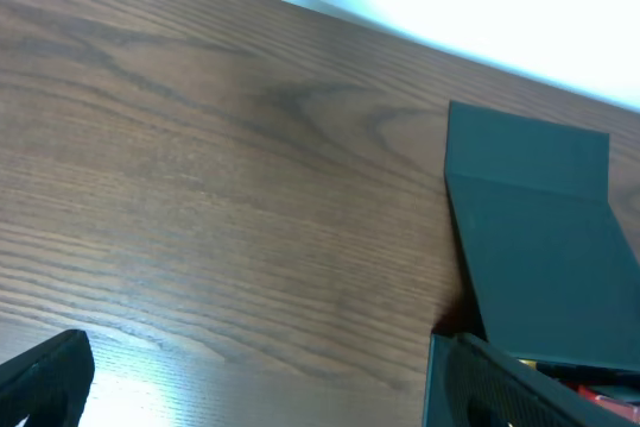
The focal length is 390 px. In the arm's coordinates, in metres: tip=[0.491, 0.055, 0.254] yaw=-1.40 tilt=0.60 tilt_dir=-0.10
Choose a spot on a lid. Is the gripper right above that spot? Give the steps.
Lid: at (553, 268)
Spot straight below the gripper: (212, 285)
Offset right in the image ≈ 0.311 m
Offset up in the image ≈ 0.017 m
Image right, in the arm's axes = (cos(yaw), sin(yaw)) = (cos(-1.40), sin(-1.40)) = (0.170, -0.985)
Image up, in the arm's axes = (-sin(yaw), cos(yaw)) = (0.985, 0.170)
Move = offset right · image right + offset up · image up = 0.311 · (0.170, -0.985) + 0.017 · (0.985, 0.170) = (0.070, -0.303) m
Target = tip + move = (0.491, 0.055) + (0.070, -0.303) = (0.561, -0.248) m
Distance to move = √(0.070² + (-0.303)²) = 0.311 m
Lined up (within 0.02 m)? 0.311 ≥ 0.02, so no
